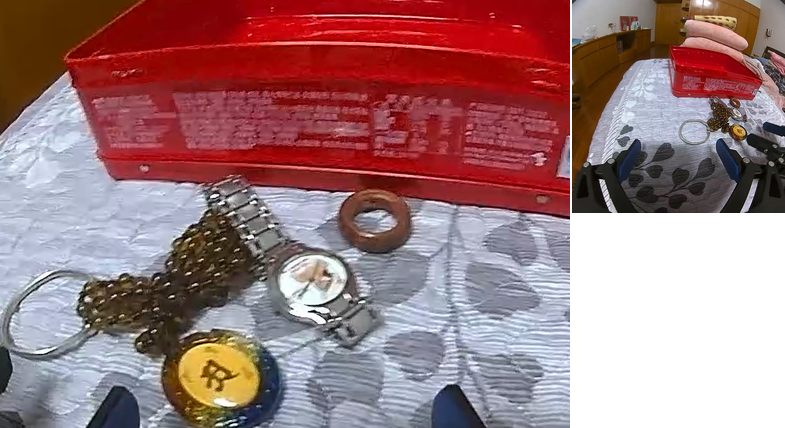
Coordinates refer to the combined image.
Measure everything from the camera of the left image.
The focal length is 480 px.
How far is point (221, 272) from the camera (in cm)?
16.7
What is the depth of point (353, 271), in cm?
17.3
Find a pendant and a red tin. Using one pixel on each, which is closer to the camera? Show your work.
Pendant: at (221, 380), depth ≈ 14.2 cm
Red tin: at (348, 129), depth ≈ 17.6 cm
Compare the depths: 14.2 < 17.6
Answer: pendant
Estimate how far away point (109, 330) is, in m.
0.168
